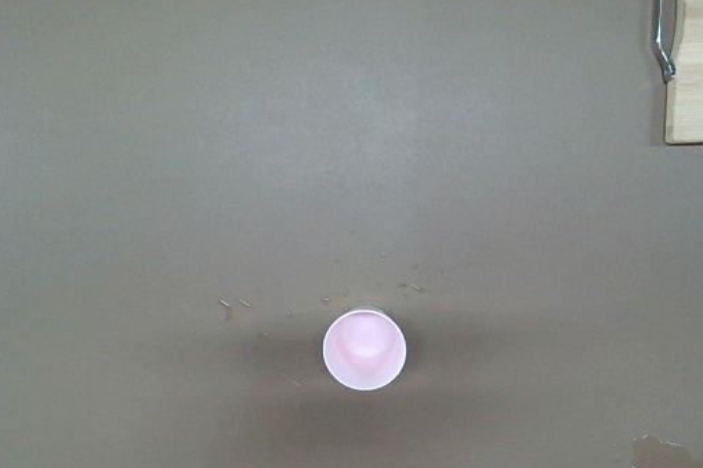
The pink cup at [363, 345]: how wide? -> 83 mm
